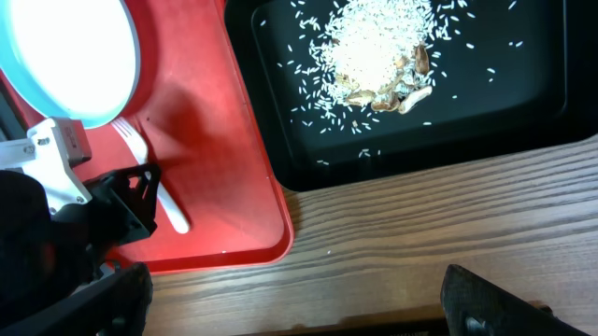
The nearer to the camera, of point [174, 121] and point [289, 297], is point [174, 121].
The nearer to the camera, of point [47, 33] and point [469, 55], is point [469, 55].
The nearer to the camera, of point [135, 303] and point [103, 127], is point [135, 303].
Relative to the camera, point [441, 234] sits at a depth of 12.7 in.
